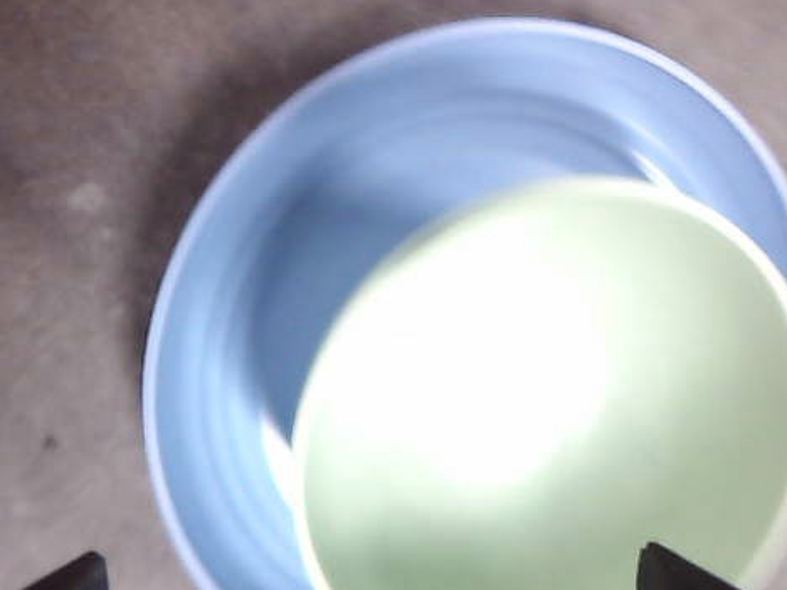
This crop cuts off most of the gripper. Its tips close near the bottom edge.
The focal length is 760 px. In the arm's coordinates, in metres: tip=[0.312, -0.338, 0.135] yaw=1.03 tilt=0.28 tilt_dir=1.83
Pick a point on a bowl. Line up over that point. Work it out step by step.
Bowl: at (557, 436)
Spot straight below the gripper: (326, 464)
Offset right in the picture ≈ 0.076 m
Offset up in the picture ≈ -0.004 m
Picture right, in the arm's axes = (cos(yaw), sin(yaw)) = (cos(1.03), sin(1.03)) = (0.515, 0.857)
Picture up, in the arm's axes = (-sin(yaw), cos(yaw)) = (-0.857, 0.515)
Move = offset right · picture right + offset up · picture up = 0.076 · (0.515, 0.857) + (-0.004) · (-0.857, 0.515) = (0.043, 0.063) m
Target = tip + move = (0.312, -0.338) + (0.043, 0.063) = (0.355, -0.275) m
Length of the move = √(0.043² + 0.063²) = 0.076 m
Already lined up (within 0.02 m)? 0.076 ≥ 0.02, so no
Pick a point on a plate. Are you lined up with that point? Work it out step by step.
Plate: at (271, 268)
Spot straight below the gripper: (326, 464)
Offset right in the picture ≈ -0.010 m
Offset up in the picture ≈ 0.048 m
Picture right, in the arm's axes = (cos(yaw), sin(yaw)) = (cos(1.03), sin(1.03)) = (0.515, 0.857)
Picture up, in the arm's axes = (-sin(yaw), cos(yaw)) = (-0.857, 0.515)
Move = offset right · picture right + offset up · picture up = -0.010 · (0.515, 0.857) + 0.048 · (-0.857, 0.515) = (-0.046, 0.016) m
Target = tip + move = (0.312, -0.338) + (-0.046, 0.016) = (0.266, -0.322) m
Length of the move = √((-0.046)² + 0.016²) = 0.049 m
Lined up (within 0.02 m)? 0.049 ≥ 0.02, so no
